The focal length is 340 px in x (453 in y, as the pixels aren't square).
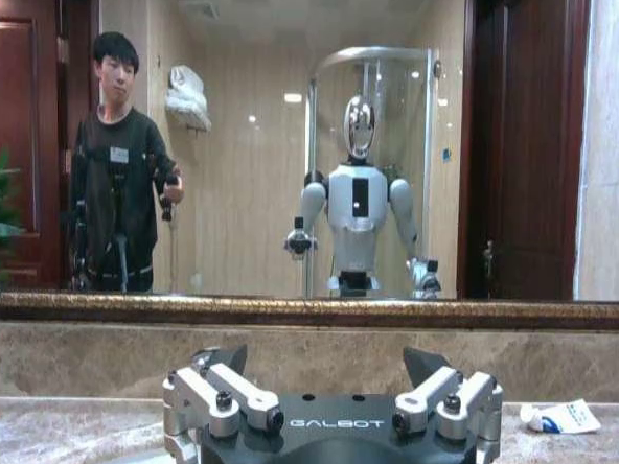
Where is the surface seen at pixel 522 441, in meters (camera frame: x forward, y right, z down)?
(0.649, 0.419, 0.309)

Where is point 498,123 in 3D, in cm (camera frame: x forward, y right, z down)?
(170.0, 95.2, -40.7)

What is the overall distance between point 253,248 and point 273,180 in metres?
0.47

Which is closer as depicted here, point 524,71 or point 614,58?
point 614,58

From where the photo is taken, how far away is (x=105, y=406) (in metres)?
0.77

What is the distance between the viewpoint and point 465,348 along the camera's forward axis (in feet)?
2.52

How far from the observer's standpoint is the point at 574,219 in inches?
41.32

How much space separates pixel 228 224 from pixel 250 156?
0.47 metres

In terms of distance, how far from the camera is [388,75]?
2428 mm

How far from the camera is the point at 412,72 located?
7.872 ft

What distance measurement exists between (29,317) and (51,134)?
4.316ft

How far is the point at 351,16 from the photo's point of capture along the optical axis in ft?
8.78

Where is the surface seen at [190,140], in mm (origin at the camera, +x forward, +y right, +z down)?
(2727, -946, -548)

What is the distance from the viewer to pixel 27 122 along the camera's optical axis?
1.75 metres

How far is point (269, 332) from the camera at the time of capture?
2.621 ft

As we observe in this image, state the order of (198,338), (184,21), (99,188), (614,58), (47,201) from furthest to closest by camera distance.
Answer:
1. (184,21)
2. (47,201)
3. (99,188)
4. (614,58)
5. (198,338)

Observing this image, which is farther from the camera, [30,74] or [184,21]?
[184,21]

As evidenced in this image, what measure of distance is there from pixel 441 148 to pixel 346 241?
0.96 m

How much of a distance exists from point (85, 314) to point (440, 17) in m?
2.32

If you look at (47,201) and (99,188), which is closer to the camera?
(99,188)

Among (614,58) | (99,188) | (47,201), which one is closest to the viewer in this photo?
(614,58)

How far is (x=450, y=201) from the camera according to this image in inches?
77.37

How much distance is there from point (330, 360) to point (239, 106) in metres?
2.43
